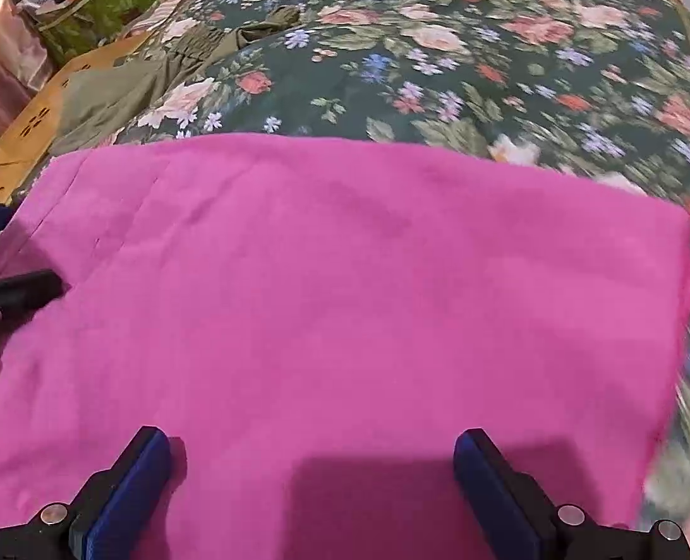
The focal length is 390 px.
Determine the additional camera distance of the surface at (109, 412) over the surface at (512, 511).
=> 4.1 cm
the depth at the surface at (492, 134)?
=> 19.5 cm
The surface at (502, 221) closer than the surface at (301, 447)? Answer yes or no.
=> no
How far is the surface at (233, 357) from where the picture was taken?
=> 12.3 cm
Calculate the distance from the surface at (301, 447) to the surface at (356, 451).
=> 1.6 cm
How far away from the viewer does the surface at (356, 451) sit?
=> 10.3 cm
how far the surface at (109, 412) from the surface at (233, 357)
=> 4.9 cm
